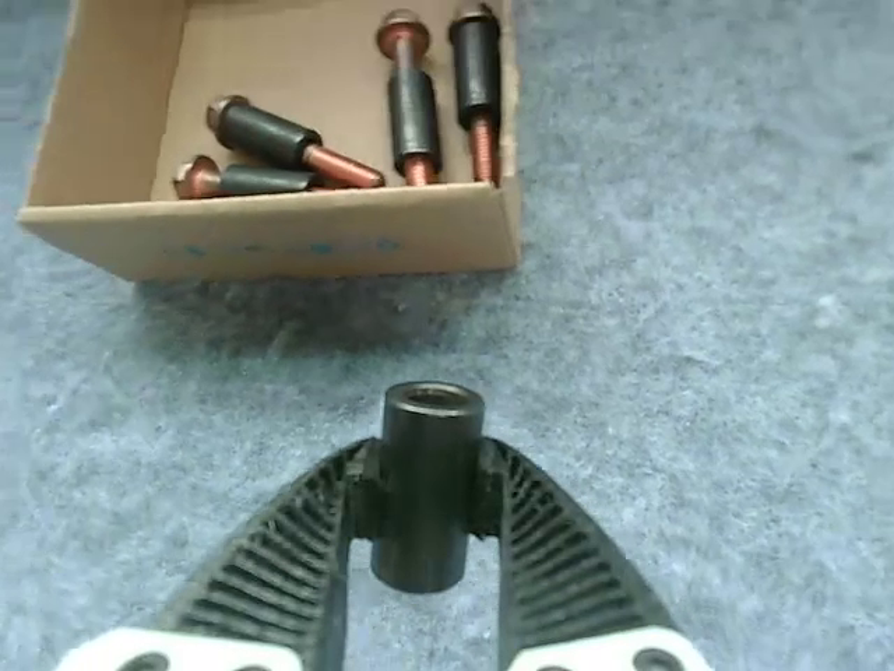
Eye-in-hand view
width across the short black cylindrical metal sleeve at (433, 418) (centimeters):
1.6
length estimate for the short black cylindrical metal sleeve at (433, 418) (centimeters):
3.9
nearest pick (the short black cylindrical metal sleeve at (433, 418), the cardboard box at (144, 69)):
short black cylindrical metal sleeve
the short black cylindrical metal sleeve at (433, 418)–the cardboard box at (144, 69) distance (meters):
0.225
